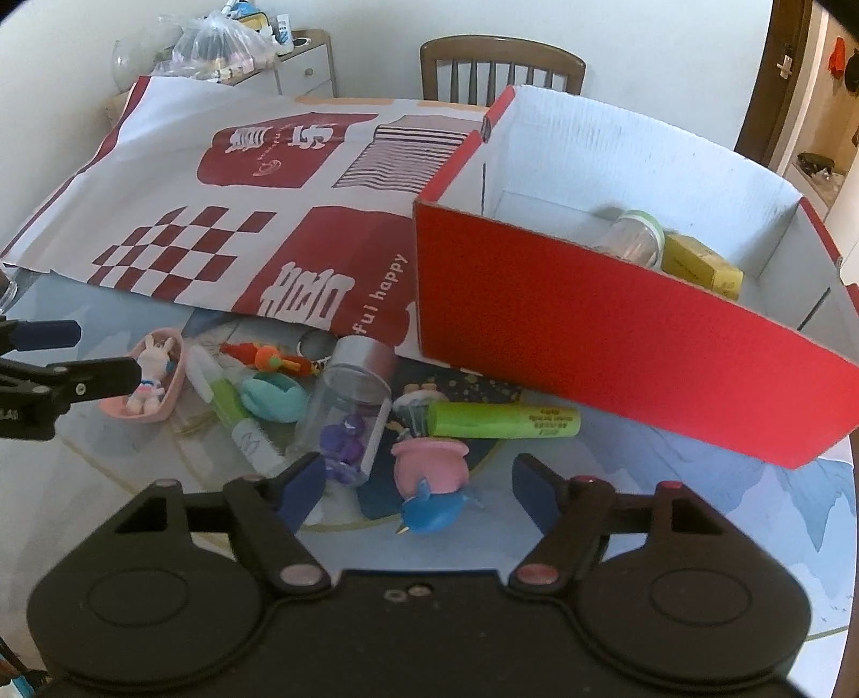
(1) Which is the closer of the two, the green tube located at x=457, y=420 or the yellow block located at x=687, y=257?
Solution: the green tube
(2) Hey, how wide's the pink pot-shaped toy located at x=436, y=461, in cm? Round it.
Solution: 3 centimeters
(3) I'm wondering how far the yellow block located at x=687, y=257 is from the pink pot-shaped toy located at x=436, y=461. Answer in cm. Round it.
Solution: 24 centimeters
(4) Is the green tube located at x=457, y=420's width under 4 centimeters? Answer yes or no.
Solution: yes
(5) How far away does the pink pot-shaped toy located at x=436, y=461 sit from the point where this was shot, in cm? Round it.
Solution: 18 centimeters
